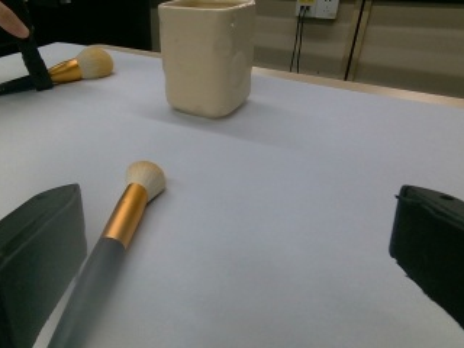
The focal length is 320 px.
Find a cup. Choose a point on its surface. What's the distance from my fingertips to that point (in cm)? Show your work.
Where the fingertips would meet: pixel (233, 191), depth ≈ 11.2 cm
Cup: pixel (205, 25), depth ≈ 28.5 cm
Forward = object depth − fingertip depth = 28.5 − 11.2 = 17.3 cm
Right of the fingertips ≈ -1.2 cm
Down from the fingertips ≈ -14.1 cm
Straight-line distance = √(forward² + right² + down²) = √(17.3² + (-1.2)² + (-14.1)²) = 22.4 cm
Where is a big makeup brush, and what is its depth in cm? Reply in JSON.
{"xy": [145, 177], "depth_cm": 21.9}
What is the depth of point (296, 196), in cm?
23.3
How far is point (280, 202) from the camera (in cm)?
22.8
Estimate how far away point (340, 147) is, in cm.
29.0
